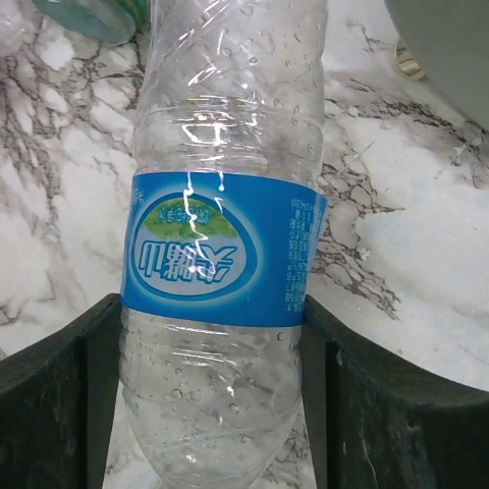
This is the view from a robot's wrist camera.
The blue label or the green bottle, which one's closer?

blue label

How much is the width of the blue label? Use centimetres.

5.4

